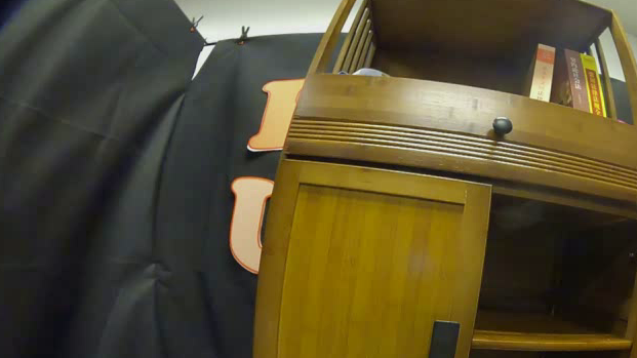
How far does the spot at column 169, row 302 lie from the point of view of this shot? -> About 98.5 cm.
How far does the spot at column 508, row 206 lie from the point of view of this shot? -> About 43.4 cm.
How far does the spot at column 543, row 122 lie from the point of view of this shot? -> About 39.0 cm.
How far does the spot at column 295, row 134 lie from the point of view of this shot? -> About 47.1 cm.
